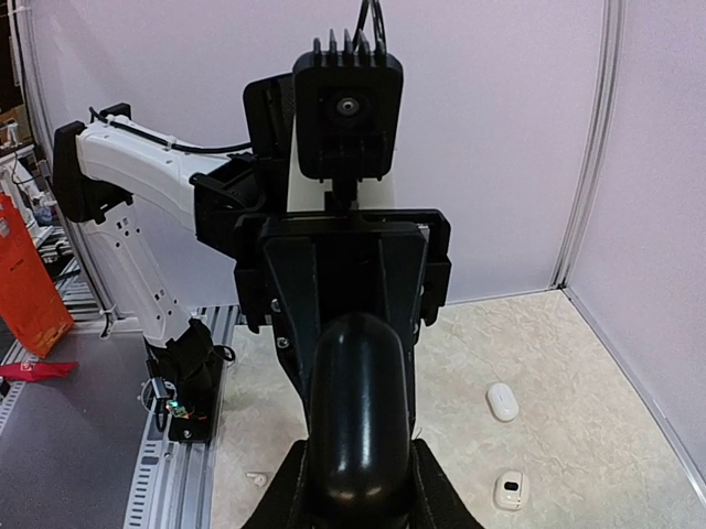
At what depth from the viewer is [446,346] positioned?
0.643 meters

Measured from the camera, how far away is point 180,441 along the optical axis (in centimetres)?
48.0

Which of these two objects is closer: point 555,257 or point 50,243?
point 555,257

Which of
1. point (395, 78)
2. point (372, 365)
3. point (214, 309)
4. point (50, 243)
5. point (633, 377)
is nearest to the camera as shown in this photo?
point (372, 365)

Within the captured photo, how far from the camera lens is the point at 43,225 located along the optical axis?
0.965 m

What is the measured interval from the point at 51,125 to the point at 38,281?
31.7cm

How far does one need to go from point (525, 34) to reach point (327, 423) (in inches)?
26.10

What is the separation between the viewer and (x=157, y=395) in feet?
1.435

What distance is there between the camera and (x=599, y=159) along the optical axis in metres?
0.619

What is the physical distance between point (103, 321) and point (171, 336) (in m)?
0.404

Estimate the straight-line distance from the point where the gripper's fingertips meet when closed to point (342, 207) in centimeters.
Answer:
11.3

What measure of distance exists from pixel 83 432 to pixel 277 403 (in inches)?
13.75

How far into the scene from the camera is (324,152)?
12.9 centimetres

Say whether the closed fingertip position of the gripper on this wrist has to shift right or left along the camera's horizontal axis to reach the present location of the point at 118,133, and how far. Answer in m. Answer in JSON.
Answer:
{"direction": "left", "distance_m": 0.232}

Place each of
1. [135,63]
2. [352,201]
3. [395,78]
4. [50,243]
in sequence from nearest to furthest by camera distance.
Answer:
[395,78] → [352,201] → [135,63] → [50,243]

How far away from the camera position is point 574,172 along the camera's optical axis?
0.662 m

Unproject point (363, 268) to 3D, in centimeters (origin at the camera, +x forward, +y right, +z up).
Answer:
(16.1, 0.4, -0.2)

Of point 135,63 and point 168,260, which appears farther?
point 168,260

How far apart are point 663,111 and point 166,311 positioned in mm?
812

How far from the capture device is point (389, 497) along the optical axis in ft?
0.216

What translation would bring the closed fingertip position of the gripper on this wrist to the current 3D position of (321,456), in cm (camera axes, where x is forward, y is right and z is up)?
(-2.2, -0.8, 1.2)

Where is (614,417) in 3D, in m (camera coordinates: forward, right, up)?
(0.478, 0.426, -0.252)

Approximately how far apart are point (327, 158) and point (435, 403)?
1.658 feet

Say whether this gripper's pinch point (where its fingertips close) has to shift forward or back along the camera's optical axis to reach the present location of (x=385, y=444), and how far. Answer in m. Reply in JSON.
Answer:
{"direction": "back", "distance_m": 0.022}

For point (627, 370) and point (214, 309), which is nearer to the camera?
point (627, 370)

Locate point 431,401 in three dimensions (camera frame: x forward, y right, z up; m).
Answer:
(0.548, 0.120, -0.215)

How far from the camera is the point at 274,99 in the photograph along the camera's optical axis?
21.4 cm
